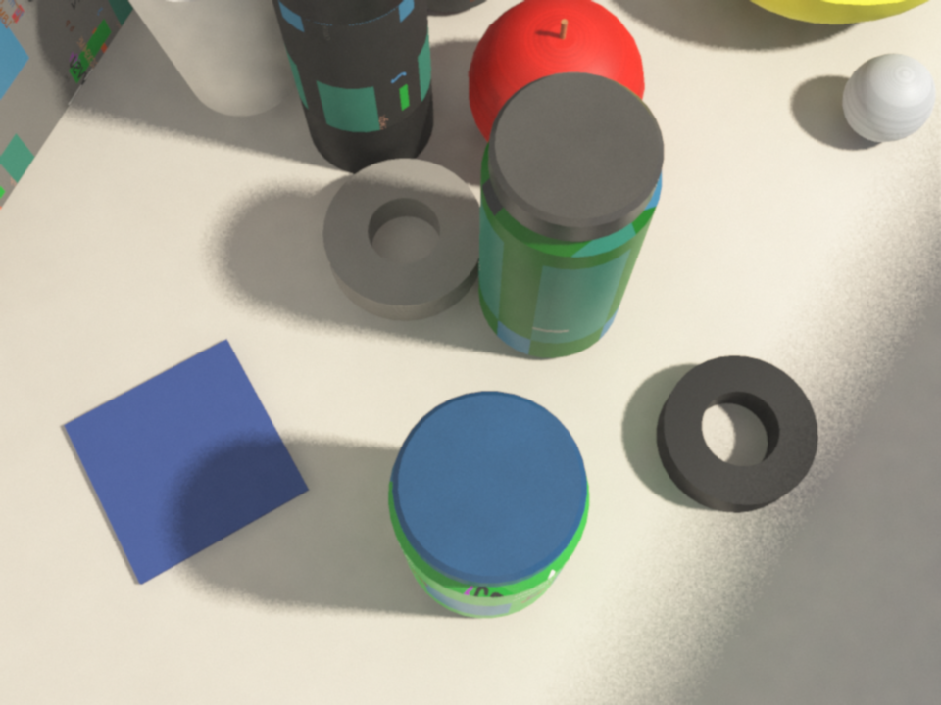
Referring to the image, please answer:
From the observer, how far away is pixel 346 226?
0.462m

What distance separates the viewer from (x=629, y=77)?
0.440 m

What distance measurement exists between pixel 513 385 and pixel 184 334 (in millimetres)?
148

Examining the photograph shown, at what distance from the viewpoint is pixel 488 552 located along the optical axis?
324 mm

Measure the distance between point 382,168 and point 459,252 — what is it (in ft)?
0.176

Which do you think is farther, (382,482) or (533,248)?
(382,482)

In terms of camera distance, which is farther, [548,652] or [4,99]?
[4,99]

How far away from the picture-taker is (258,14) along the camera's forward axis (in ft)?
1.402

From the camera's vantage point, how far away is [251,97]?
19.10 inches

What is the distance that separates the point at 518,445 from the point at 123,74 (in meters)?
0.302

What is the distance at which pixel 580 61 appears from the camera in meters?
0.430

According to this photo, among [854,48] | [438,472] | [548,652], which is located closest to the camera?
[438,472]

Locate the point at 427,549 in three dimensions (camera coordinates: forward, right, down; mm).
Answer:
(324, -13, 61)

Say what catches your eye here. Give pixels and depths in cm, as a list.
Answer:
- jar (565, 210): 33.7 cm
- tile (184, 460): 44.5 cm

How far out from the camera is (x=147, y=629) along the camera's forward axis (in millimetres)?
426

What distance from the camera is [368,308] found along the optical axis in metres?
0.465

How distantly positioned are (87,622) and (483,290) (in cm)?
21.1

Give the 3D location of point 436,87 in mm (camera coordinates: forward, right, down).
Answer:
(507, -16, -128)
